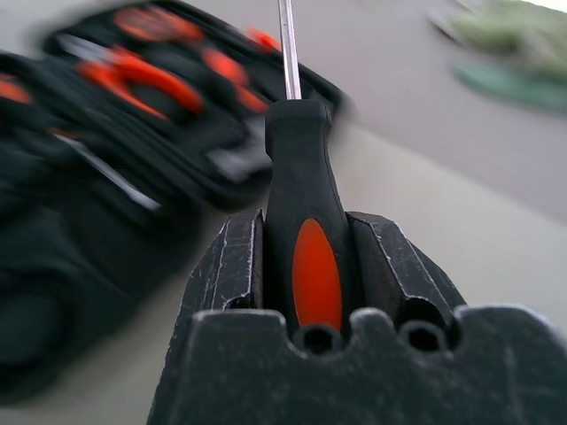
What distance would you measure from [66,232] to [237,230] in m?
0.144

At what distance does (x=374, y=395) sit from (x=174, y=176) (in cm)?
17.4

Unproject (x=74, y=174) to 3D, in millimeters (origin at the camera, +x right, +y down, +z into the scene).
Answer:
(-118, -20, 202)

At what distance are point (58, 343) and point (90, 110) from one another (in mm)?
140

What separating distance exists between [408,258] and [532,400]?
0.029 metres

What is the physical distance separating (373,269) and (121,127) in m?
0.193

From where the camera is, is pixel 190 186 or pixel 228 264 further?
pixel 190 186

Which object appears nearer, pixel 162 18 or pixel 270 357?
pixel 270 357

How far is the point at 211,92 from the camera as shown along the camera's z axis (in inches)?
9.76

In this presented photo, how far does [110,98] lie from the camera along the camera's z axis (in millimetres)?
233

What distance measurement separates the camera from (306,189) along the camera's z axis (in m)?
0.093

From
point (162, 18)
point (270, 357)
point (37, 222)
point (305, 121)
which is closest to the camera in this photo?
point (270, 357)

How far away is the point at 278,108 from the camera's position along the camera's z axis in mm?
112

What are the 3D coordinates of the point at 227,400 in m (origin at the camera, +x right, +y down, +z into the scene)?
(-0.007, 0.027, 0.049)

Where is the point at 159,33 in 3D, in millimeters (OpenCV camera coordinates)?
(-97, -141, 281)

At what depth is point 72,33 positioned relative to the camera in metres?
0.275

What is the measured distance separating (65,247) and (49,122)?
9.1 centimetres

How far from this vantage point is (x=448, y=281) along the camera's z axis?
0.065m

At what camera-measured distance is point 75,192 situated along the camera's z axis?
19.6 cm

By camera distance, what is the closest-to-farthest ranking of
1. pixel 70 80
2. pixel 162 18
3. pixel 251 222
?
pixel 251 222 → pixel 70 80 → pixel 162 18

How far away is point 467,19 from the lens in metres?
0.390

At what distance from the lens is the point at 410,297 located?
0.201ft

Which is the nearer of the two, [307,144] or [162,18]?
[307,144]
